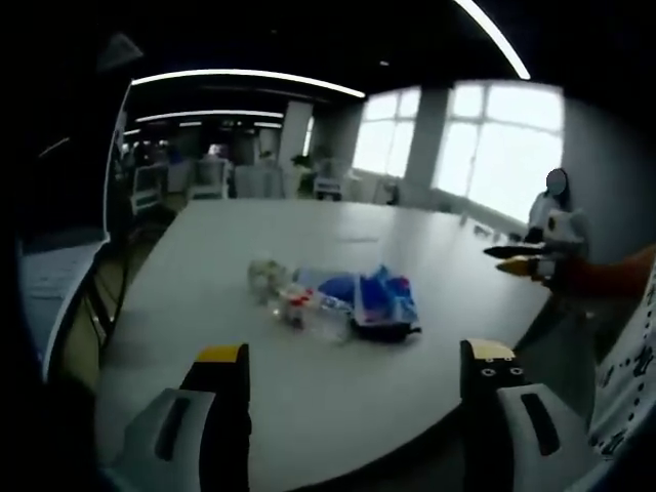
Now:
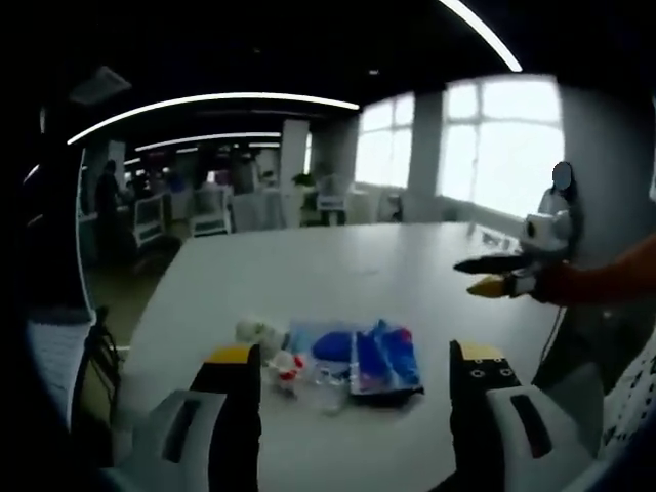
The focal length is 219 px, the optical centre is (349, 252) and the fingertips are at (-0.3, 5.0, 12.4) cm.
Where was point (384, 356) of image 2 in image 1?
[386, 294]
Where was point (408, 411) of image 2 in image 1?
[408, 347]
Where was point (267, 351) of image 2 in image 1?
[277, 285]
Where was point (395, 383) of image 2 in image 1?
[396, 316]
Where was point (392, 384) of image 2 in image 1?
[393, 316]
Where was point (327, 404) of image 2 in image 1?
[332, 335]
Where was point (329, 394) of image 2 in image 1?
[334, 326]
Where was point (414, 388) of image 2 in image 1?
[412, 327]
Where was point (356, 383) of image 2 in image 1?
[360, 315]
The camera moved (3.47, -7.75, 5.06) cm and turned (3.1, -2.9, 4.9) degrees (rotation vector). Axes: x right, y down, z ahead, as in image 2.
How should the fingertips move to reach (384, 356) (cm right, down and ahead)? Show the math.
Match in image 1: (386, 294)
Lens distortion: too large to triangulate
Depth by eye ≈ 30.1 cm
Right of the camera ≈ 5.4 cm
Down from the camera ≈ 15.6 cm
Offset = (right, down, depth) - fingertips = (5.4, 15.6, 30.1) - (-0.3, 5.0, 12.4) = (5.7, 10.6, 17.7) cm
Between the fingers? no
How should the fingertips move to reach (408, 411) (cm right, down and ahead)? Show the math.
Match in image 1: (408, 347)
Lens distortion: too large to triangulate
Depth by eye ≈ 26.1 cm
Right of the camera ≈ 9.1 cm
Down from the camera ≈ 24.4 cm
Offset = (right, down, depth) - fingertips = (9.1, 24.4, 26.1) - (-0.3, 5.0, 12.4) = (9.4, 19.4, 13.7) cm
Between the fingers? no
